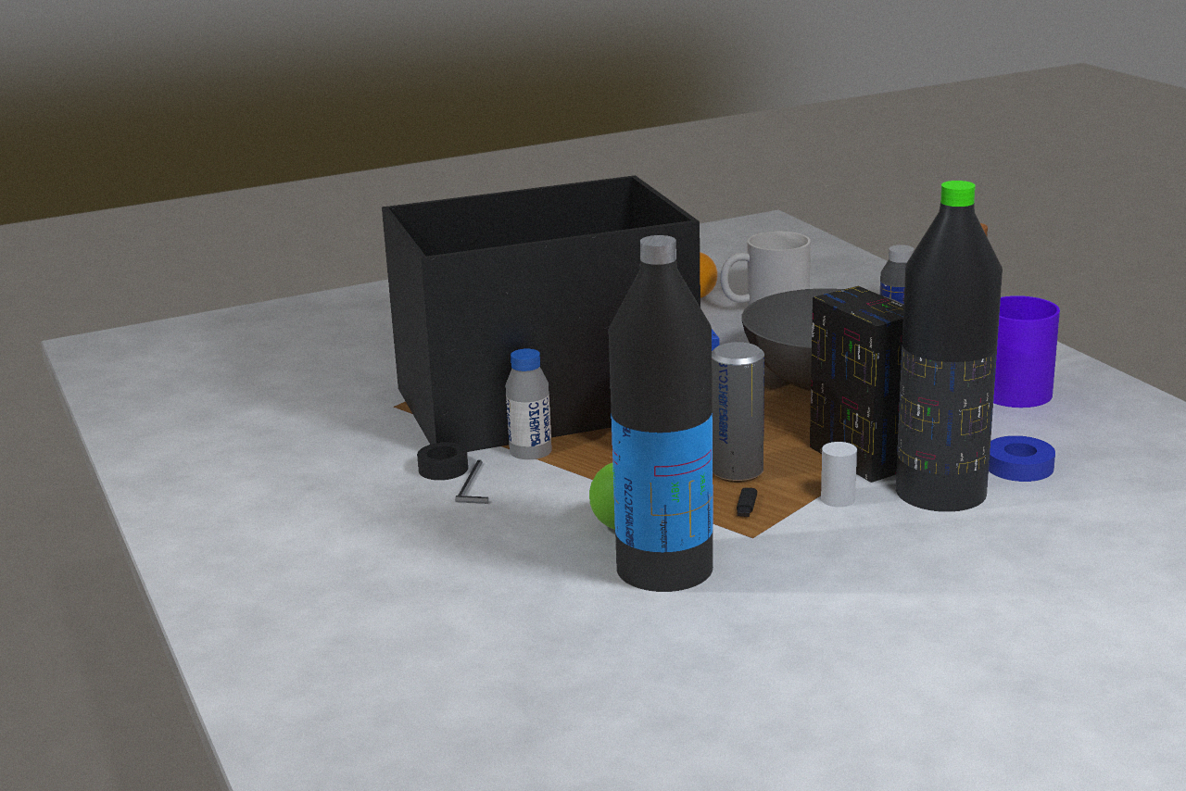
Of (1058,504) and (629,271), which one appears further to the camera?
(629,271)

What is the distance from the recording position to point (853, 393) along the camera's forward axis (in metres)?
1.581

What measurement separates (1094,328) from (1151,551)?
123.09 inches

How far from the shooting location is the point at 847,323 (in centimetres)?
156.4

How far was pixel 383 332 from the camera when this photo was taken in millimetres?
2033

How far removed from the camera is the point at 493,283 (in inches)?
64.20

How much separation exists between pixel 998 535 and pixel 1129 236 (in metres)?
3.970

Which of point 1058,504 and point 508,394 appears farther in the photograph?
point 508,394

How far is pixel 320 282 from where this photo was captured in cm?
502.9

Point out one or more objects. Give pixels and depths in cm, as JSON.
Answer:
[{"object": "hex key", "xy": [466, 485], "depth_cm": 160.5}, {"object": "mug", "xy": [1026, 351], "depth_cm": 172.0}]

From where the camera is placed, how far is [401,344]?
1.786 meters

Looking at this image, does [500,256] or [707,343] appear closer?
[707,343]

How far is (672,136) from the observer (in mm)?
6574

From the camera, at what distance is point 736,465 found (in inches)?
62.63

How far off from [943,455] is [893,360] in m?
0.108

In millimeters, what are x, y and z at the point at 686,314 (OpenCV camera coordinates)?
(78, -68, 1327)

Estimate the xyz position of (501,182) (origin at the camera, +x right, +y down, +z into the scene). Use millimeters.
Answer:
(-345, -808, 6029)

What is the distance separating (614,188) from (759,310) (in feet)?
0.731
